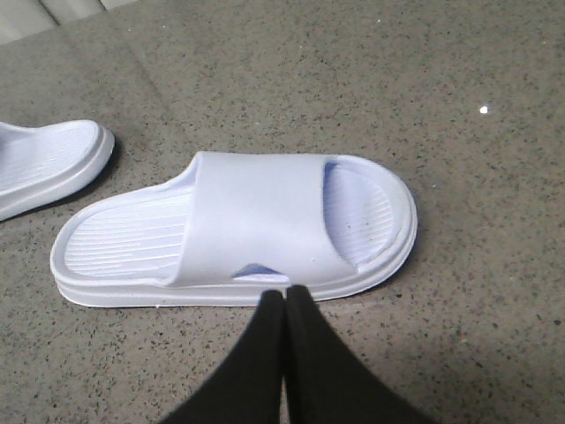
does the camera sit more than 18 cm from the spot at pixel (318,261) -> Yes.
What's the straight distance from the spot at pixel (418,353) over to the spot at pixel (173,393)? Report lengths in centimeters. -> 13.5 cm.
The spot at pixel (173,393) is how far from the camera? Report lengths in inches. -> 9.6 in.
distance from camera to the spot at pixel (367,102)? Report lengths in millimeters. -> 335 mm.
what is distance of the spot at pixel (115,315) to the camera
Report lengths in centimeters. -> 28.7 cm.
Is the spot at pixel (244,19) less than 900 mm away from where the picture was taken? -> Yes.
